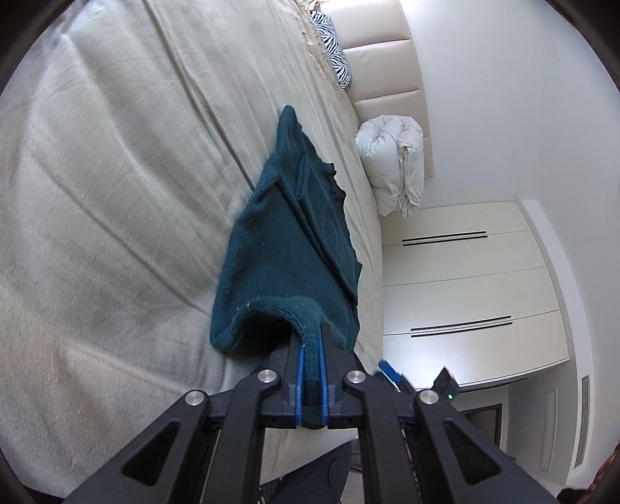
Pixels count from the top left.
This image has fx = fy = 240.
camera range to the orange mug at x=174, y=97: Not in view
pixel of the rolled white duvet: x=391, y=167
